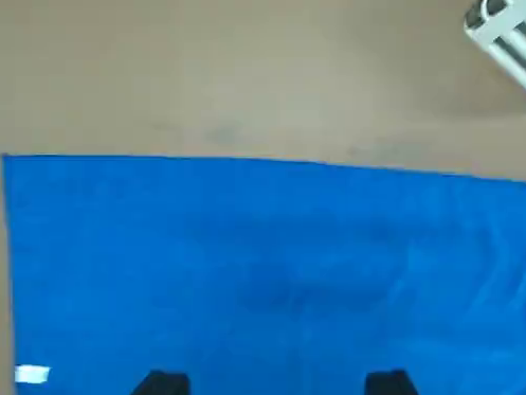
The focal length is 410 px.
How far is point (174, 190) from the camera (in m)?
0.52
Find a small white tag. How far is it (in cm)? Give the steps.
Position in the image: (29, 373)
Edges: (14, 373), (47, 375)
Apparent size = sqrt((47 - 14)^2 + (375 - 373)^2) = 33 px
Real size: about 4.5 cm
Distance = focal length * real size / apparent size = 410 * 4.5 / 33 = 55.9 cm
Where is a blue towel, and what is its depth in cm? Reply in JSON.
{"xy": [271, 280], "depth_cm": 54.5}
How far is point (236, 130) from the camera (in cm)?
51.1
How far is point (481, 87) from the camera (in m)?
0.51
